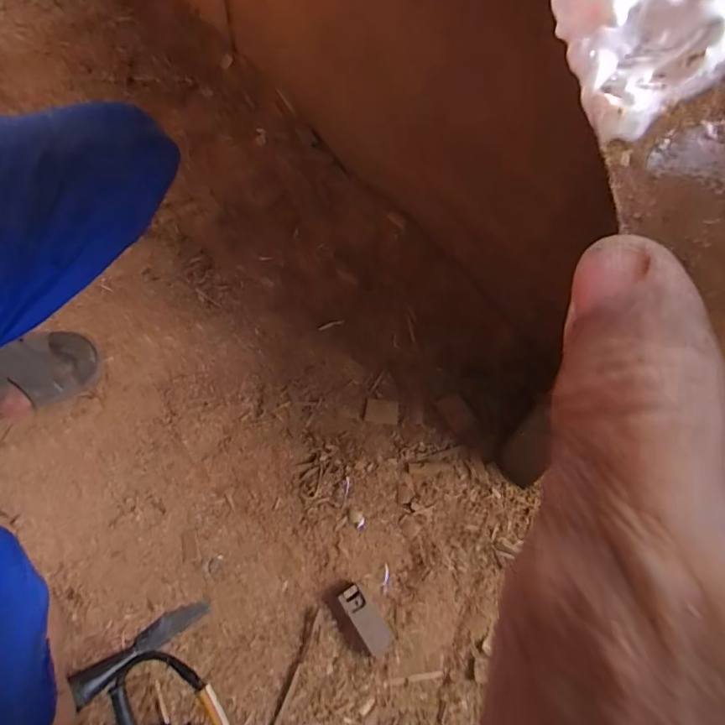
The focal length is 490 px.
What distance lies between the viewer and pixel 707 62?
0.301ft

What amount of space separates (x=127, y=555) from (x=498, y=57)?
0.769 meters

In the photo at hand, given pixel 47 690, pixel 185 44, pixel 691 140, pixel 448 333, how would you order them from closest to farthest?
pixel 691 140
pixel 47 690
pixel 448 333
pixel 185 44

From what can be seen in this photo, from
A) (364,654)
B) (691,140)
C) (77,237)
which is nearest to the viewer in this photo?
(691,140)

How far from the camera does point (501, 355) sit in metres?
0.751

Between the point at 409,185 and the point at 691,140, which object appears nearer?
the point at 691,140

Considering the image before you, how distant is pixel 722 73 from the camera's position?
0.092 m

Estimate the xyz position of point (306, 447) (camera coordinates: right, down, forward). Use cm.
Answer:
(-8.0, 12.2, 70.8)

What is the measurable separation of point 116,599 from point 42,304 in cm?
35.0

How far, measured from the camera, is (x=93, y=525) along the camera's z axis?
0.629 metres

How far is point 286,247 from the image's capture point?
2.896ft

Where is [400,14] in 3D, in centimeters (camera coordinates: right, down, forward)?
(5.4, -49.6, 70.6)

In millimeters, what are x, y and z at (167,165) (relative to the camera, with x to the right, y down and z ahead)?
(-212, -214, 539)

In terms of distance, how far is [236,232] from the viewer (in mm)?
900

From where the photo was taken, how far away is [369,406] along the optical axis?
74.0 centimetres

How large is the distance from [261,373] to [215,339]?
0.318 ft

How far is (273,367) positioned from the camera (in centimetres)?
76.9

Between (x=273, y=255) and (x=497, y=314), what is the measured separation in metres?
0.400

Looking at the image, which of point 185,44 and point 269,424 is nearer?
point 269,424

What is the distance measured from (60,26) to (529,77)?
1.167m

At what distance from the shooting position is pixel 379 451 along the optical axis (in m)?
0.708

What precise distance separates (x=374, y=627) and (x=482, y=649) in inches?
4.99

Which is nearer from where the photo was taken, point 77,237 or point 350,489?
point 77,237
